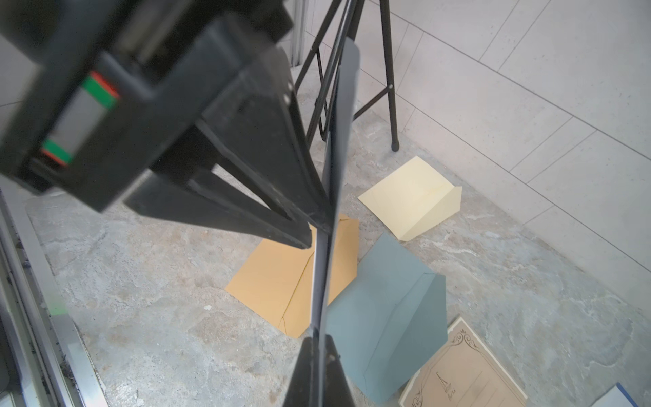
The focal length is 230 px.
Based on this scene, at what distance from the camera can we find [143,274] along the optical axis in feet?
1.082

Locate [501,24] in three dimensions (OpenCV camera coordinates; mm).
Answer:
(316, -303, 386)

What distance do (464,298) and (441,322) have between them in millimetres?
68

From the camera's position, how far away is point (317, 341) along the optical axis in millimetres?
89

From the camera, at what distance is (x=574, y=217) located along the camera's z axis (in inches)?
16.90

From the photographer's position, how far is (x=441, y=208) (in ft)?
1.611

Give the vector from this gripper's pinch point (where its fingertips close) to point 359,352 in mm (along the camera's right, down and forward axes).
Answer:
(62, 129, 228)

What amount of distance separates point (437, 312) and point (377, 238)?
146 millimetres

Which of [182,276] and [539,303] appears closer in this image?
[182,276]

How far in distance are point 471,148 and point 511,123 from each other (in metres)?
0.079

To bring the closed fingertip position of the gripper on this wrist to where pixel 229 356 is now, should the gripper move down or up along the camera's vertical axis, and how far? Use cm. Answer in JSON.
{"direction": "down", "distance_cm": 11.9}

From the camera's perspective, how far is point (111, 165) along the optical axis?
69 millimetres

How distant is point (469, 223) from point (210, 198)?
53.9 centimetres

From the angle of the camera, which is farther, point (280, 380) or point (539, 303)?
point (539, 303)

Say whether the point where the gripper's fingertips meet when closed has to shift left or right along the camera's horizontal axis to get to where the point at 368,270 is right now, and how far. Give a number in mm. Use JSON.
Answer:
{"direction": "right", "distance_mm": 89}

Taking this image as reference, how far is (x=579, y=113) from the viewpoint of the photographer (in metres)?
0.369

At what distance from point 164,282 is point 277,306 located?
166mm

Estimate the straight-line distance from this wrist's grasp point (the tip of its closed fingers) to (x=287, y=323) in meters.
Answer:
0.251

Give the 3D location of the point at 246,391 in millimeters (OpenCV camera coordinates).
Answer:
(-85, 201, 281)

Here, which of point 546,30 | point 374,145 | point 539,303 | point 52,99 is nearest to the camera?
point 52,99

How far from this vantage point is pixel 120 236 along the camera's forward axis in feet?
1.155

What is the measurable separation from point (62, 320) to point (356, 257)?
411mm

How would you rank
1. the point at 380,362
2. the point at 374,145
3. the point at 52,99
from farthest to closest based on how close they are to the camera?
the point at 374,145 → the point at 380,362 → the point at 52,99

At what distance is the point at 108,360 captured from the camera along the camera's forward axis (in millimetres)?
275

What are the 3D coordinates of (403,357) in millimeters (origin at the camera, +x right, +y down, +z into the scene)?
(128, 190, 329)

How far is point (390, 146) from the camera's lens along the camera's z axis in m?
0.570

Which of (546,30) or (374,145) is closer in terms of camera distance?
(546,30)
